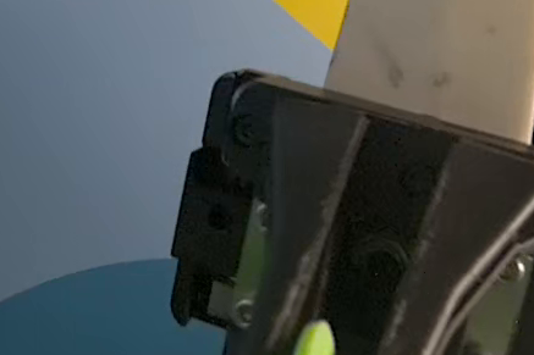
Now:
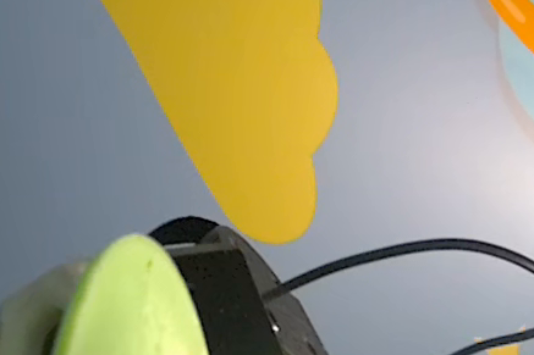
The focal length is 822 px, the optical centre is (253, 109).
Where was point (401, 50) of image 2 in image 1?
out of view
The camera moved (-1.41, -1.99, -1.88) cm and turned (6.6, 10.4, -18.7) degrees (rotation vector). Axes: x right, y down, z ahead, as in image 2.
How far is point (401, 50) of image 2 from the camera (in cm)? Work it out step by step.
Match in image 1: out of view, so can't triangulate
Depth ≈ 73.1 cm
